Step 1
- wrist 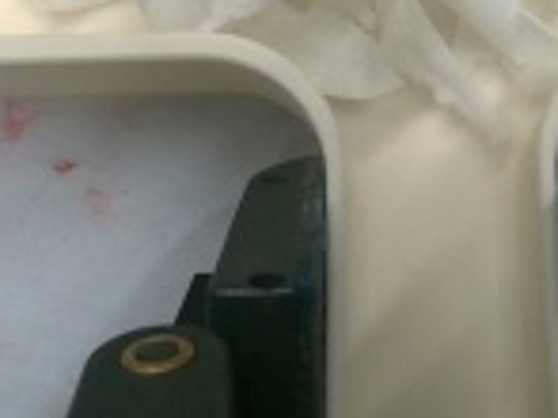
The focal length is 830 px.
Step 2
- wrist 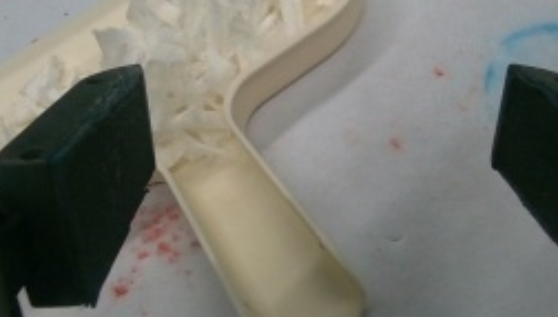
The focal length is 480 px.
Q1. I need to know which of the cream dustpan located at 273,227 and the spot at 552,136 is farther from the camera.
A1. The cream dustpan located at 273,227

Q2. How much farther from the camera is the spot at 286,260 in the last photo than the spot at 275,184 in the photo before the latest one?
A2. 4.8 centimetres

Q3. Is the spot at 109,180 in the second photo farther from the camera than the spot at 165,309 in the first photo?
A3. Nope

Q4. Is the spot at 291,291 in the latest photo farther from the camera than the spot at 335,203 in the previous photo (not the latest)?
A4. Yep

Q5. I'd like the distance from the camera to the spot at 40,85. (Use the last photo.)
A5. 19.0 centimetres

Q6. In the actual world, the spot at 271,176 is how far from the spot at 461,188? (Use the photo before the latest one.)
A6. 2.5 centimetres

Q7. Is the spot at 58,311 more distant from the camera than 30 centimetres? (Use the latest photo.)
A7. Nope

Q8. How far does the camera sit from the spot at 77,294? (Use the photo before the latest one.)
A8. 11.5 centimetres

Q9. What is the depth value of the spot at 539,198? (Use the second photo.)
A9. 8.9 centimetres

